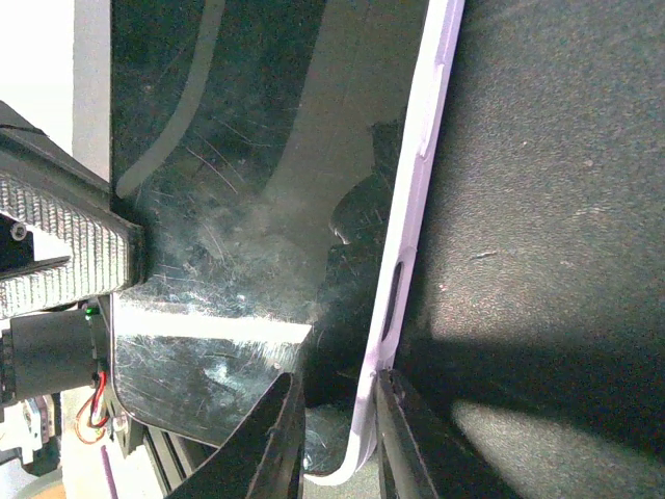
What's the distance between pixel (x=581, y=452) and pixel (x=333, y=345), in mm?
50 mm.

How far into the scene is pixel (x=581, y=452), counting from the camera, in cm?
6.6 cm.

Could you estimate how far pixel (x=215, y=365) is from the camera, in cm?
10.6 cm.

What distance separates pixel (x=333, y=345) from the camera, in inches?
3.6 in.

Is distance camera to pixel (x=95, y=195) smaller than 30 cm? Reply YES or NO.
YES.

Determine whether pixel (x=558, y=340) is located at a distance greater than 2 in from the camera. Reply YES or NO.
YES.

